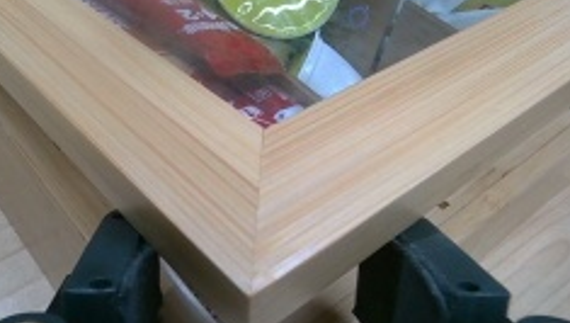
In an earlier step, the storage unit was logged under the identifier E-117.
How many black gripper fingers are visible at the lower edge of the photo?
Two gripper fingers

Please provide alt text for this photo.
A corner of a light wood-grain frame surrounds a transparent panel with colourful items beneath it, above two black gripper fingers.

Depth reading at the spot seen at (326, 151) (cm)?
roughly 7.9 cm

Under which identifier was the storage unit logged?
Identifier E-117

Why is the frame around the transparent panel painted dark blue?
The frame is not dark blue; it has a light wood-grain finish.

